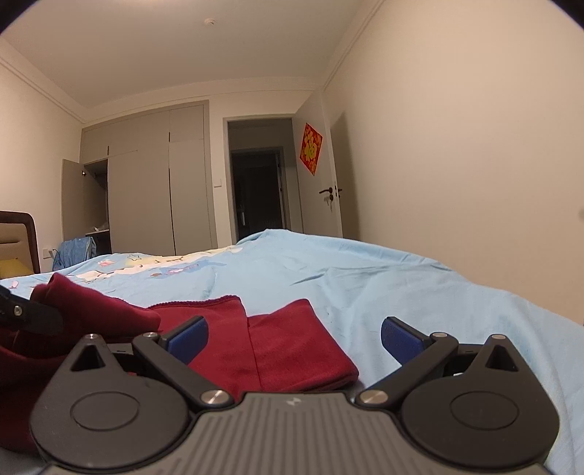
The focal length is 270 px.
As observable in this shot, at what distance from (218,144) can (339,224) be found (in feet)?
5.516

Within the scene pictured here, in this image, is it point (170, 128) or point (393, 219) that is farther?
point (170, 128)

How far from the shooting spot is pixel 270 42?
2.143 m

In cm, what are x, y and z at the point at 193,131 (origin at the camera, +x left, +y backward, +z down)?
(118.8, -273.8, -137.6)

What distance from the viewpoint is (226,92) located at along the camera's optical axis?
2769 millimetres

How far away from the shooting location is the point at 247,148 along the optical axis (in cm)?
395.6

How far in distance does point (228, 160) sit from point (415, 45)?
225.8 cm

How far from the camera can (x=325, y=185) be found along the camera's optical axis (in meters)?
2.393

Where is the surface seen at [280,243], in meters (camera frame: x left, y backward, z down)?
(0.058, -1.003, -0.025)

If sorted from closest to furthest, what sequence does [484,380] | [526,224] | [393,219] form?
1. [484,380]
2. [526,224]
3. [393,219]

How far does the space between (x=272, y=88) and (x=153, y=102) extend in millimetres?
1480

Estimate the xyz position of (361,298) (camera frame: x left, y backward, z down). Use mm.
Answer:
(-86, -347, 63)

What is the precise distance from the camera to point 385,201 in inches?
83.33

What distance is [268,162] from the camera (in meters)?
4.489

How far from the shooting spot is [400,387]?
59mm

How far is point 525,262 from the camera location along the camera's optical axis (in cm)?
92.1

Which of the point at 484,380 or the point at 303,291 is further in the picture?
the point at 303,291

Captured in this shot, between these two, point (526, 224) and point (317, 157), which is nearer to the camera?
point (526, 224)

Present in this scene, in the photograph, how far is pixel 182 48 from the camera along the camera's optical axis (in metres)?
1.961

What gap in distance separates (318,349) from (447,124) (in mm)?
1591

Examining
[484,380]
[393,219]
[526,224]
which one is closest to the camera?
[484,380]

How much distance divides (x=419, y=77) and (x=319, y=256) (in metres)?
1.519

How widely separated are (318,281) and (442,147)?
1407 mm
